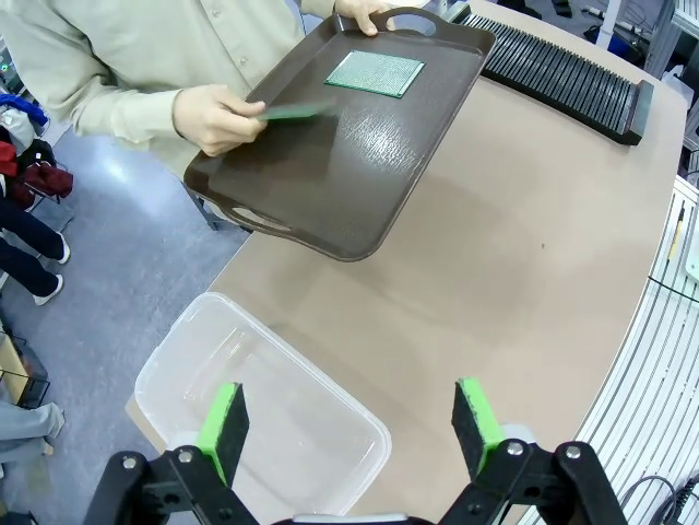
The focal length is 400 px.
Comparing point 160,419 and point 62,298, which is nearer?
point 160,419

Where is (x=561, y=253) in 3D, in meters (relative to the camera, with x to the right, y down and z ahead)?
(0.324, -0.021, 0.547)

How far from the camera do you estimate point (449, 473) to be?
46.8 centimetres

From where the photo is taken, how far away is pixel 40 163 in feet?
5.547

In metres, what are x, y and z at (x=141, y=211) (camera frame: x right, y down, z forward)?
(-1.080, -0.284, 1.827)

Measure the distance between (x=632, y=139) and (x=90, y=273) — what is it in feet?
7.343

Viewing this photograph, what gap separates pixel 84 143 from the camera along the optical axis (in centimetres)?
216.7

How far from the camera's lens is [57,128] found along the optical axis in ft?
7.550

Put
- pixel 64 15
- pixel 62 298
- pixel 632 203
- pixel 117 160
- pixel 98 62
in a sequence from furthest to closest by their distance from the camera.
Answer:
pixel 117 160, pixel 62 298, pixel 632 203, pixel 98 62, pixel 64 15

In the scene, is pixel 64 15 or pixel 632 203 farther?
pixel 632 203

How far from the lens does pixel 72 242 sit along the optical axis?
1.859 m

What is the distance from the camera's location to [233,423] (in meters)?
0.123

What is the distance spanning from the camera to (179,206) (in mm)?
1788

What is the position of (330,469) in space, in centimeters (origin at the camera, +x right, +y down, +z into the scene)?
(-2.8, 28.0, 49.6)

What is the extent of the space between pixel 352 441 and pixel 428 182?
0.416 m

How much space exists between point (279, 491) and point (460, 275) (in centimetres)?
41.1

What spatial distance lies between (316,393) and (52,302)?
2003 millimetres

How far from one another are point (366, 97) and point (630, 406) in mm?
685

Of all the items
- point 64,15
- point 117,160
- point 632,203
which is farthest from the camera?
point 117,160

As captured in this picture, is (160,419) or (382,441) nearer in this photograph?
(382,441)

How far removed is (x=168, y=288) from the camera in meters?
1.633

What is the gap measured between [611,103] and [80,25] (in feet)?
2.983

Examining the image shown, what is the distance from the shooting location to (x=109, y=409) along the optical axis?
4.819 feet
